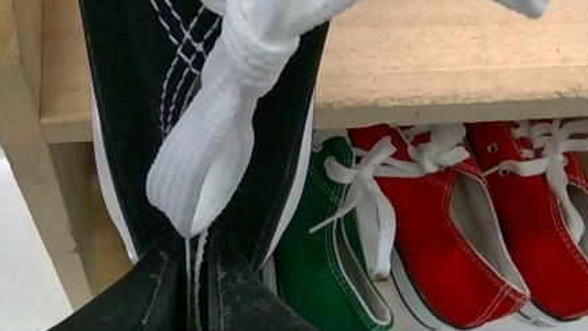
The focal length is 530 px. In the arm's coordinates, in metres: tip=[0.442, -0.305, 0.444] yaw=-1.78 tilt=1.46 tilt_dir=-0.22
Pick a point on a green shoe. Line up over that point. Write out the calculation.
Green shoe: at (325, 284)
Going straight down, the gripper lands at: (198, 239)
Error right in the picture ~ 0.085 m
Error up in the picture ~ 0.046 m, after correcting for the viewing angle (in raw pixels, the point is below the landing spot)
Picture right, in the arm's axes = (cos(yaw), sin(yaw)) = (cos(-1.78), sin(-1.78)) = (-0.208, -0.978)
Picture up, in the arm's axes = (-sin(yaw), cos(yaw)) = (0.978, -0.208)
Move = error right * picture right + error up * picture up = 0.085 * (-0.208, -0.978) + 0.046 * (0.978, -0.208) = (0.027, -0.093) m
Target = tip + move = (0.442, -0.305) + (0.027, -0.093) = (0.469, -0.398) m
Distance to move = sqrt(0.027**2 + (-0.093)**2) = 0.097 m
Lined up before moving (within 0.02 m)? 0.097 >= 0.02, so no
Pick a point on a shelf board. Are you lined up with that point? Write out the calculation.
Shelf board: at (422, 52)
Going straight down, the gripper lands at: (198, 239)
Error right in the picture ~ 0.078 m
Error up in the picture ~ 0.075 m
Picture right, in the arm's axes = (cos(yaw), sin(yaw)) = (cos(-1.78), sin(-1.78)) = (-0.208, -0.978)
Picture up, in the arm's axes = (-sin(yaw), cos(yaw)) = (0.978, -0.208)
Move = error right * picture right + error up * picture up = 0.078 * (-0.208, -0.978) + 0.075 * (0.978, -0.208) = (0.057, -0.092) m
Target = tip + move = (0.442, -0.305) + (0.057, -0.092) = (0.499, -0.397) m
Distance to move = sqrt(0.057**2 + (-0.092)**2) = 0.108 m
Lined up (within 0.02 m)? 0.108 >= 0.02, so no
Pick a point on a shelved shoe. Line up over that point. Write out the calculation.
Shelved shoe: at (458, 279)
Going straight down, the gripper lands at: (198, 239)
Error right in the picture ~ 0.175 m
Error up in the picture ~ 0.058 m, after correcting for the viewing angle (in raw pixels, the point is below the landing spot)
Picture right, in the arm's axes = (cos(yaw), sin(yaw)) = (cos(-1.78), sin(-1.78)) = (-0.208, -0.978)
Picture up, in the arm's axes = (-sin(yaw), cos(yaw)) = (0.978, -0.208)
Move = error right * picture right + error up * picture up = 0.175 * (-0.208, -0.978) + 0.058 * (0.978, -0.208) = (0.020, -0.183) m
Target = tip + move = (0.442, -0.305) + (0.020, -0.183) = (0.462, -0.488) m
Distance to move = sqrt(0.020**2 + (-0.183)**2) = 0.184 m
Lined up before moving (within 0.02 m)? 0.184 >= 0.02, so no
